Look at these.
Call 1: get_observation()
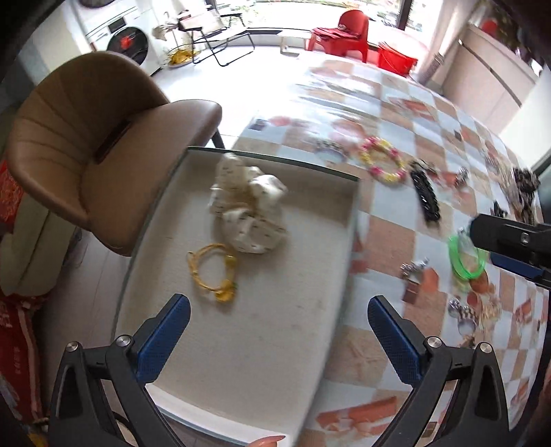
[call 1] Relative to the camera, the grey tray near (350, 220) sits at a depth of 0.207 m.
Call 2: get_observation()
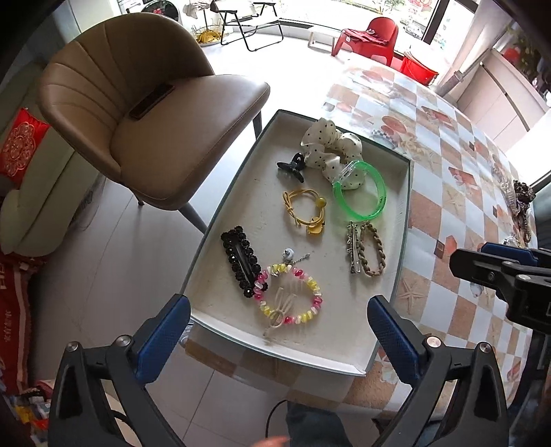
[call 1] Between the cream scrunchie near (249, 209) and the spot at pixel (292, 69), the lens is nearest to the cream scrunchie near (249, 209).
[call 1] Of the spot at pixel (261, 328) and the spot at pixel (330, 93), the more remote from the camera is the spot at pixel (330, 93).
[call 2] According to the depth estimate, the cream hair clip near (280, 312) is 0.218 m from the camera.
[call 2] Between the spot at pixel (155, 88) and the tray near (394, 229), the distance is 0.807 m.
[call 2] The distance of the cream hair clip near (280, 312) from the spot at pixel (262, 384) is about 0.094 m.
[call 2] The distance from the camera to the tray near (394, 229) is 0.254 m.
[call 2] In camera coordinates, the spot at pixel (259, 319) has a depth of 0.221 m.
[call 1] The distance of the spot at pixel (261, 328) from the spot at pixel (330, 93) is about 0.387 m.
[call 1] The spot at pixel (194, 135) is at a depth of 0.467 m.
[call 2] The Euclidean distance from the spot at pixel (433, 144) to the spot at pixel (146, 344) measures 0.505 m.
